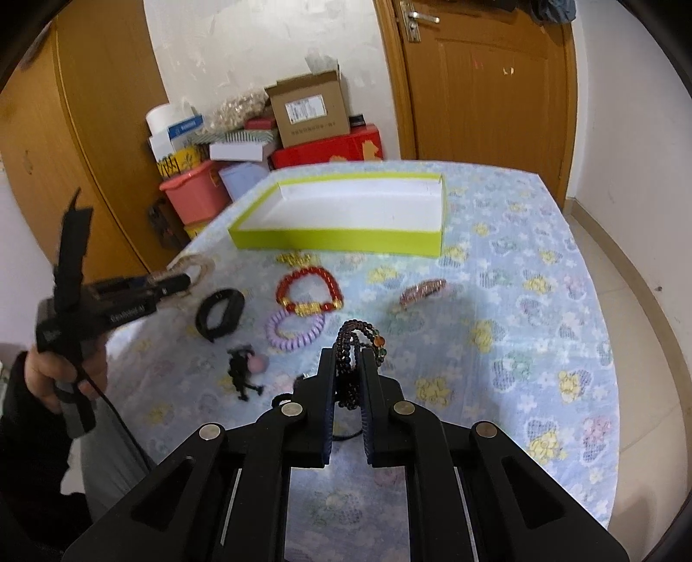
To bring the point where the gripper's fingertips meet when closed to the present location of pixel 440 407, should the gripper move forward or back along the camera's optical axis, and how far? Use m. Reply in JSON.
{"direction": "forward", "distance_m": 0.033}

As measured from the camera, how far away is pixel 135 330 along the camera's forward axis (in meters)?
0.281

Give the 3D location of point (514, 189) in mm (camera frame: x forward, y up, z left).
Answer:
(343, 163, -275)

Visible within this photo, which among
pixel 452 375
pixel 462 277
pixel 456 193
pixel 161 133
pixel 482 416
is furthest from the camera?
pixel 161 133

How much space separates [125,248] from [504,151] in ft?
5.059

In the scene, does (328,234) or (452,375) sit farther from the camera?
(328,234)

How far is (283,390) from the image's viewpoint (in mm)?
195

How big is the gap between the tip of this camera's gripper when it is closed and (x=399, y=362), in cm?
7.9

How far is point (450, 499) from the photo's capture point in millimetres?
38

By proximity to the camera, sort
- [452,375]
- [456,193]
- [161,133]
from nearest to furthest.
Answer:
[452,375] → [456,193] → [161,133]

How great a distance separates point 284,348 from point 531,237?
0.996 feet

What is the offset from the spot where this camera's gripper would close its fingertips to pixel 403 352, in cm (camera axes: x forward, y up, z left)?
(7.1, -1.2, -4.5)

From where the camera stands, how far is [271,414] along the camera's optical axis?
0.067 m

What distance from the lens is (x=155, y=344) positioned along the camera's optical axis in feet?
0.839

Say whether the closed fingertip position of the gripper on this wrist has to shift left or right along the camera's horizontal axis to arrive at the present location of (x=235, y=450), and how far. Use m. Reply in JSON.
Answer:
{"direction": "left", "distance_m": 0.030}

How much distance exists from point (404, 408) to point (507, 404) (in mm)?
133

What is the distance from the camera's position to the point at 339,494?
133 mm

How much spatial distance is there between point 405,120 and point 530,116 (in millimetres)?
584

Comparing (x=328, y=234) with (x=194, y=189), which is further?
(x=194, y=189)

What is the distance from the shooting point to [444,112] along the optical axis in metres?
0.819

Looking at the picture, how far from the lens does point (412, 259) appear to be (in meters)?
0.273

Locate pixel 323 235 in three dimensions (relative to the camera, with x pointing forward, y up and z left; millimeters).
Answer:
(288, 60, 23)

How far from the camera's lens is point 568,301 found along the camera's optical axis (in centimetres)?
19.0

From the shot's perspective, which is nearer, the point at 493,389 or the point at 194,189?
the point at 493,389

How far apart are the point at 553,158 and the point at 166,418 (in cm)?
155.4

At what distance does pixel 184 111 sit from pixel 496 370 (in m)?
1.224

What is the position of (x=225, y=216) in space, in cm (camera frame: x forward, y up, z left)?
(46.0, 14.1, 22.8)
